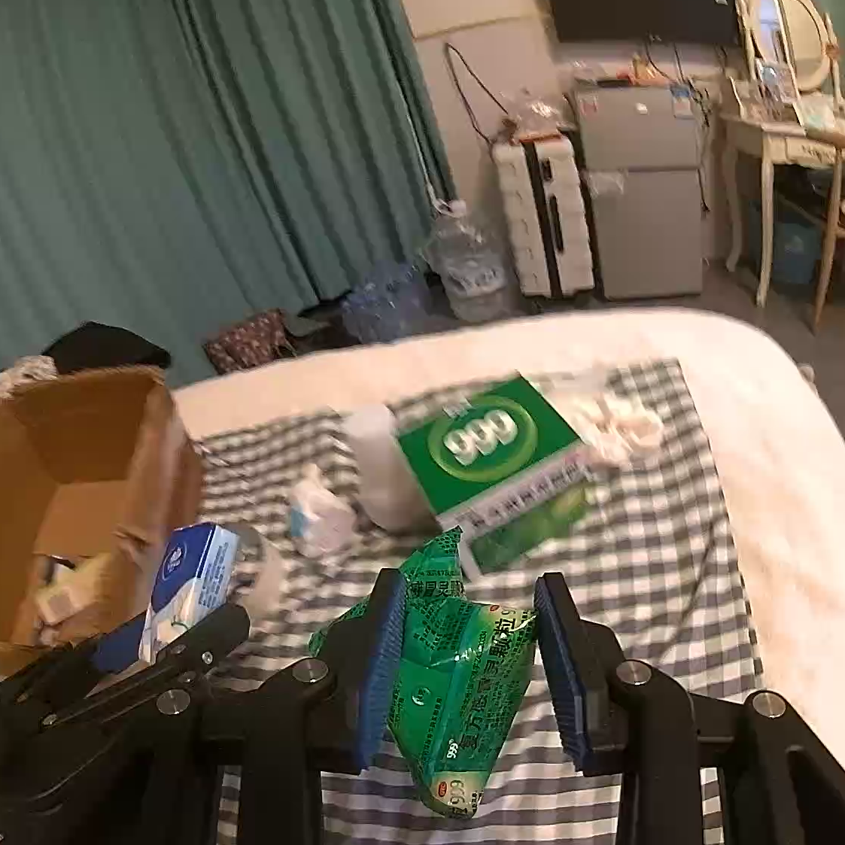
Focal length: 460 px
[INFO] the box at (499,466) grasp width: 87 millimeters
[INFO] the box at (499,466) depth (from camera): 245 millimeters
